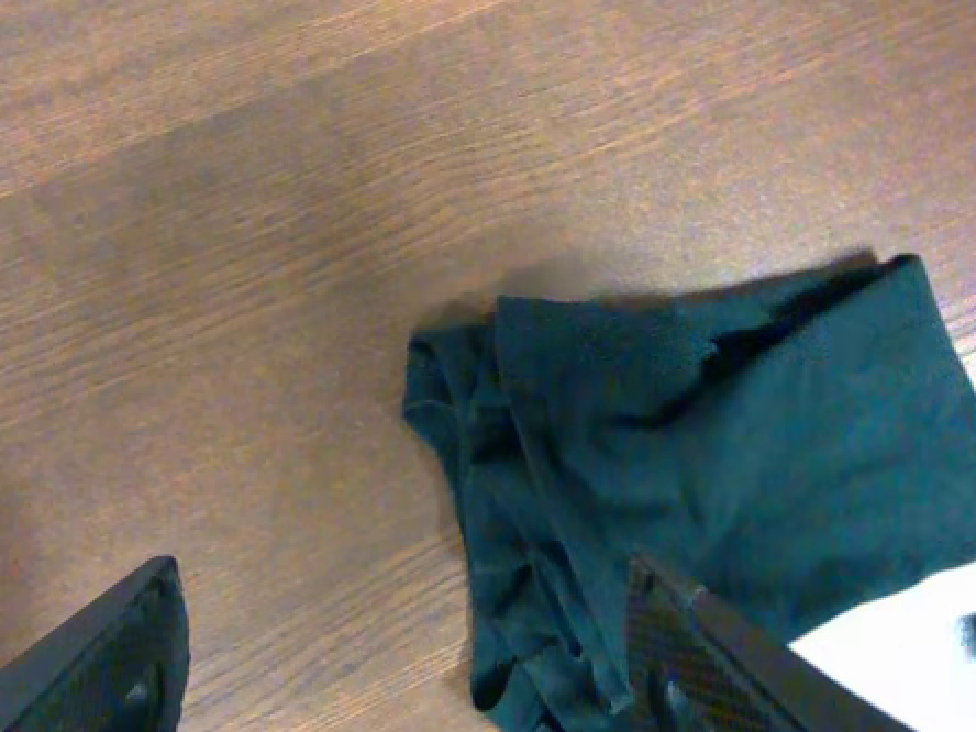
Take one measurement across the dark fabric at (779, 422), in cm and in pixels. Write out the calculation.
Physical span ≈ 26.5 cm
Opposite edges: (469, 553), (951, 350)
Span in pixels = √((951 − 469)² + (553 − 350)²) = 523 px
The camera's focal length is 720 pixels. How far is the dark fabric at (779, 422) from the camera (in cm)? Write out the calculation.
Depth = focal length × physical span ÷ span in pixels = 720 × 26.5 ÷ 523 = 36.5 cm
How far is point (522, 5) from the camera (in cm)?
37.9
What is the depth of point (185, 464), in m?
0.34
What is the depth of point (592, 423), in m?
0.33
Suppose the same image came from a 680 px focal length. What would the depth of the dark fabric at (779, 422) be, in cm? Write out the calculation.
Depth = focal length × physical span ÷ span in pixels = 680 × 26.5 ÷ 523 = 34.5 cm
